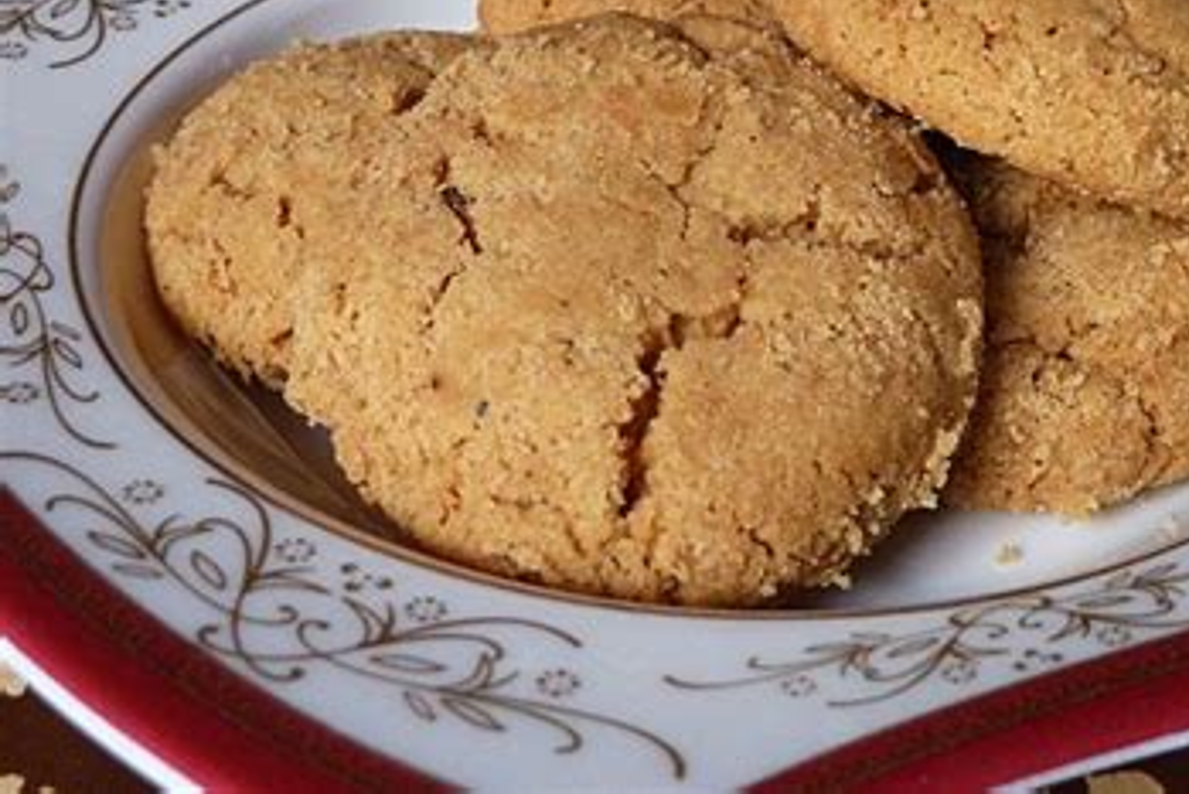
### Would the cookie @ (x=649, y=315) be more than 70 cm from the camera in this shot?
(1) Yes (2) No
2

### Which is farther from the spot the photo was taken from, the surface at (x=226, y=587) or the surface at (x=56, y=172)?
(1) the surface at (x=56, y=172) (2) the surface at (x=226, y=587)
1

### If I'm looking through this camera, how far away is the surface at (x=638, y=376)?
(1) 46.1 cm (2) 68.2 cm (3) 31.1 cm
3

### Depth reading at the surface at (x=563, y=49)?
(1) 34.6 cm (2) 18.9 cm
1

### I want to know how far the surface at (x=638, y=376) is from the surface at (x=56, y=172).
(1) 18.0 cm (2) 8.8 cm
2

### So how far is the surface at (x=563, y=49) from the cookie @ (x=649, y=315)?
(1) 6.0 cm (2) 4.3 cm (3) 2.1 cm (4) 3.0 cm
2

